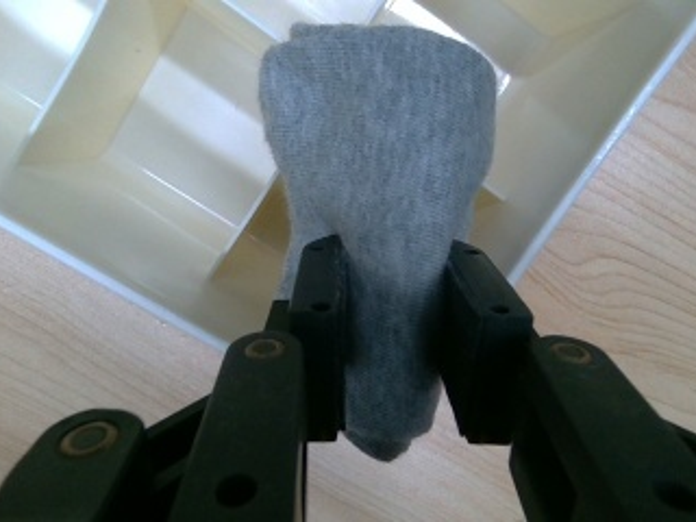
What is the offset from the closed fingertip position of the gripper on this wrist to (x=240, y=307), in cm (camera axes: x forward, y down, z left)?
(1.8, 0.4, 3.9)

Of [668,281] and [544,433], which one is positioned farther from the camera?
[668,281]

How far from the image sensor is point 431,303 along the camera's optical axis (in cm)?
9.2

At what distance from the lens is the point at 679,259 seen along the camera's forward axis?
19.1 cm

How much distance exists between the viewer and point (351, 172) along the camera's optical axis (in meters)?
0.089

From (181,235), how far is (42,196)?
0.144ft

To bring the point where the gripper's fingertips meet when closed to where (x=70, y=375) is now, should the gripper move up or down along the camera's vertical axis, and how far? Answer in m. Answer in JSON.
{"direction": "down", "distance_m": 0.036}

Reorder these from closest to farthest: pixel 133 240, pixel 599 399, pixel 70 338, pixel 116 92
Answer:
pixel 599 399, pixel 133 240, pixel 116 92, pixel 70 338

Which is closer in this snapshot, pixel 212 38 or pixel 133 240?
pixel 133 240

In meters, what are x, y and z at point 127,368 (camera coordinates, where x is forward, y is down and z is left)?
(0.186, 0.043, 0.087)

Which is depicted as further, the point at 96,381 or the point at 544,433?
the point at 96,381

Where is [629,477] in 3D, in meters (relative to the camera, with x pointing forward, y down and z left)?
(0.049, 0.023, -0.030)

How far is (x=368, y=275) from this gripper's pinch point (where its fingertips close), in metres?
0.022

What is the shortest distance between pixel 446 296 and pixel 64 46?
6.04 inches

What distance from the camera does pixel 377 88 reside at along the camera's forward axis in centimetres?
8.4

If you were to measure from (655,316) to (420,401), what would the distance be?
0.151 metres

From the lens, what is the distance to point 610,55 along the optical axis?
12.1cm

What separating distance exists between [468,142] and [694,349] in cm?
18.0

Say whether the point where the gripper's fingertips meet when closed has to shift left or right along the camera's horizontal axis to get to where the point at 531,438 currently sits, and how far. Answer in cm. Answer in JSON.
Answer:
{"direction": "right", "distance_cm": 1.9}

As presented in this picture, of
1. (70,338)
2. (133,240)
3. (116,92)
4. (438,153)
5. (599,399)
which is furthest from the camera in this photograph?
(70,338)

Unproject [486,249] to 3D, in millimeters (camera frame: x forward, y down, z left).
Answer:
(125, -3, -37)

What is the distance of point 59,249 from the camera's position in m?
0.098

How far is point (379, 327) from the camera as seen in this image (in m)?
0.093

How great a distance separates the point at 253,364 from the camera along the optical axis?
68 mm

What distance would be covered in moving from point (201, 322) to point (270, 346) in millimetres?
40

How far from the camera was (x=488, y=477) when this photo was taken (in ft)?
0.679

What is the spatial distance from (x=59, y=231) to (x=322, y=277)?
63 millimetres
